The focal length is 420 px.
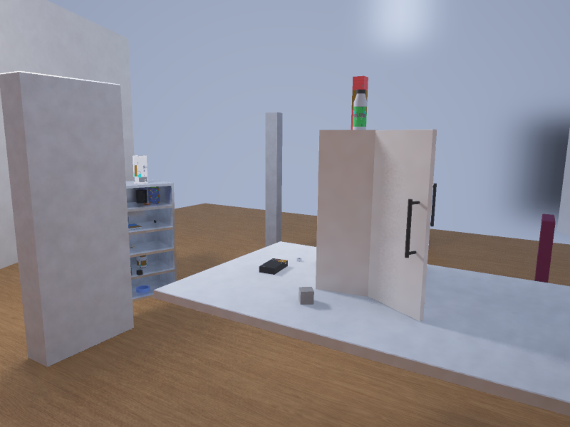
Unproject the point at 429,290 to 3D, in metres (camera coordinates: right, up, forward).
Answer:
(0.460, -0.243, 1.346)

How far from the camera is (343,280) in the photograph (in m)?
1.304

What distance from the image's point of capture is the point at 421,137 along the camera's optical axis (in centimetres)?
105.3

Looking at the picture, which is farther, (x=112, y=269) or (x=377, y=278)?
(x=112, y=269)

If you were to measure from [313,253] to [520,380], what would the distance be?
991 millimetres

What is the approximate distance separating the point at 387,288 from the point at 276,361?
1.239m

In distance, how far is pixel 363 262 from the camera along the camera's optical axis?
1271 mm

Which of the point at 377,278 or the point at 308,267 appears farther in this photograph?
the point at 308,267

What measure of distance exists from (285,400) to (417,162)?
133.3 cm

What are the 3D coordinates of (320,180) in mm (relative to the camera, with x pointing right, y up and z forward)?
(106, 100, 1281)

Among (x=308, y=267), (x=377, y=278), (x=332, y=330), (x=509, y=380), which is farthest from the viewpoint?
(x=308, y=267)

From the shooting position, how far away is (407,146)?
109.6 centimetres

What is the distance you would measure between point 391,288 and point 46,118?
5.913ft

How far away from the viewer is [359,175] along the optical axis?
123.4 centimetres

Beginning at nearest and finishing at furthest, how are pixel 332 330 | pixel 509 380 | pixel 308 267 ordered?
pixel 509 380 → pixel 332 330 → pixel 308 267

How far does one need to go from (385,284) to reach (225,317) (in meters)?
0.460

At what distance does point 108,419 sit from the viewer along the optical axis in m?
1.774

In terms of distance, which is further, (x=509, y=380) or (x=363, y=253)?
(x=363, y=253)

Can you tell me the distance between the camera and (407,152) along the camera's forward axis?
1.098 m

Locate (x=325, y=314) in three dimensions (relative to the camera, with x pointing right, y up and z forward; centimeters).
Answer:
(10.9, -27.5, 114.8)

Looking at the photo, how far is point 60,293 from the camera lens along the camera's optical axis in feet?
7.181

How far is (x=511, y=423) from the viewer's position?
1.778 meters

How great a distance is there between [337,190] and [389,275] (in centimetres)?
29.0
